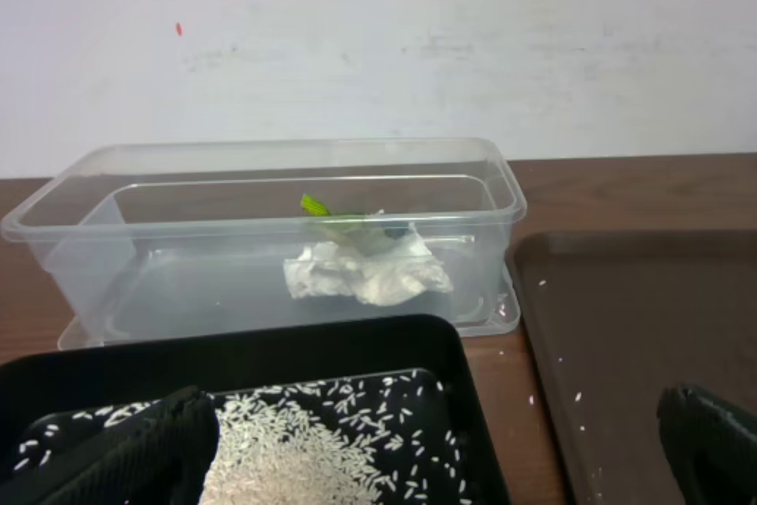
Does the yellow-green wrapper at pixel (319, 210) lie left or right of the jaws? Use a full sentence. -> To reach the yellow-green wrapper at pixel (319, 210), the hand has to go left.
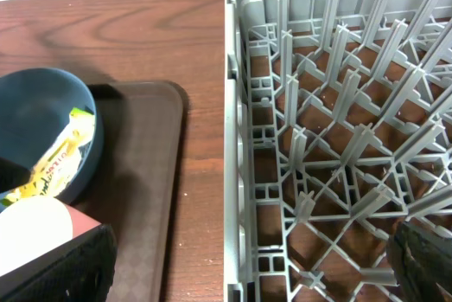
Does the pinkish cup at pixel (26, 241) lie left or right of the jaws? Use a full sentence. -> To reach the pinkish cup at pixel (26, 241), the hand has to go left.
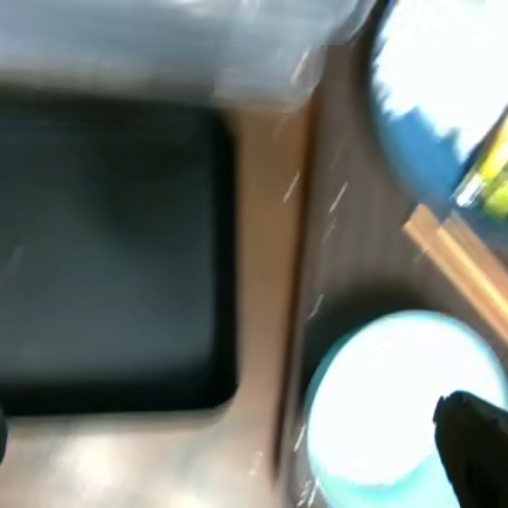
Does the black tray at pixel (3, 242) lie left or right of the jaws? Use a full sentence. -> To reach the black tray at pixel (3, 242), the hand has to go left.
